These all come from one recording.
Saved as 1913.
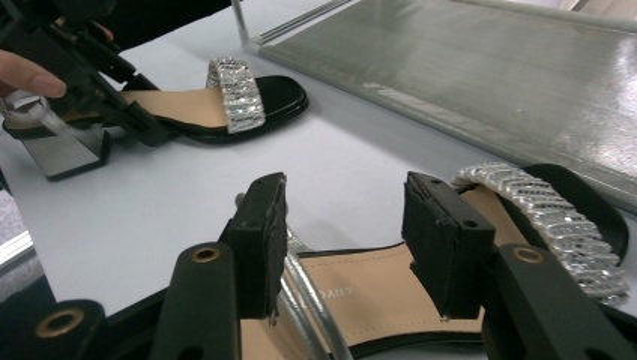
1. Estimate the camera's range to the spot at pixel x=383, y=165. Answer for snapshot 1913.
The depth of the spot at pixel x=383, y=165 is 25.2 centimetres.
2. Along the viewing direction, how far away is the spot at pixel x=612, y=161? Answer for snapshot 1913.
The z-distance from the camera to the spot at pixel x=612, y=161 is 22.7 centimetres.
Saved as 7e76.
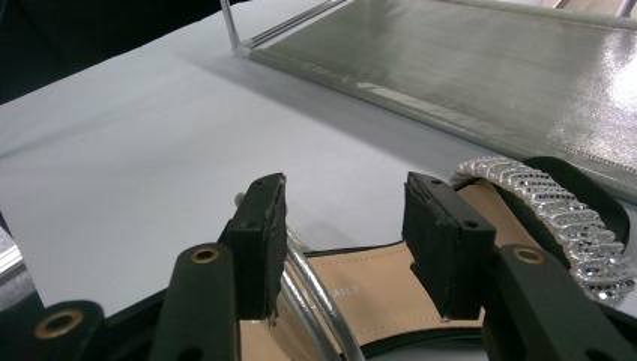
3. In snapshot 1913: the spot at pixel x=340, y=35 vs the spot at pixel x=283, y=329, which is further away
Between the spot at pixel x=340, y=35 and the spot at pixel x=283, y=329, the greater distance from the camera belongs to the spot at pixel x=340, y=35.
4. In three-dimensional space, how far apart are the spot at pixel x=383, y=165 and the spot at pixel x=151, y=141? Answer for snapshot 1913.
The 3D distance between the spot at pixel x=383, y=165 and the spot at pixel x=151, y=141 comes to 19.8 centimetres.
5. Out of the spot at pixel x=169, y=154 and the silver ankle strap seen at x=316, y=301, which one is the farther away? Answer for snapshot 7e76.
Of the spot at pixel x=169, y=154 and the silver ankle strap seen at x=316, y=301, the camera is farther from the spot at pixel x=169, y=154.
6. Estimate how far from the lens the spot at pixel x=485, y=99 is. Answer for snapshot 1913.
Judging by eye, the spot at pixel x=485, y=99 is 28.9 centimetres from the camera.
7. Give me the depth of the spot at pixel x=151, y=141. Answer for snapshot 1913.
The distance between the camera and the spot at pixel x=151, y=141 comes out to 28.1 centimetres.
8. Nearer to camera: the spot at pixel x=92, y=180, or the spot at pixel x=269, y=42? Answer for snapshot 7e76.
Out of the spot at pixel x=92, y=180 and the spot at pixel x=269, y=42, closest to the camera is the spot at pixel x=92, y=180.
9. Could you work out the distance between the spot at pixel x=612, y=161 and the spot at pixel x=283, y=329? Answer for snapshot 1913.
The Euclidean distance from the spot at pixel x=612, y=161 to the spot at pixel x=283, y=329 measures 25.1 centimetres.
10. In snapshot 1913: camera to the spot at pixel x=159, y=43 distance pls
Measured from the camera, the spot at pixel x=159, y=43 is 45.8 centimetres away.
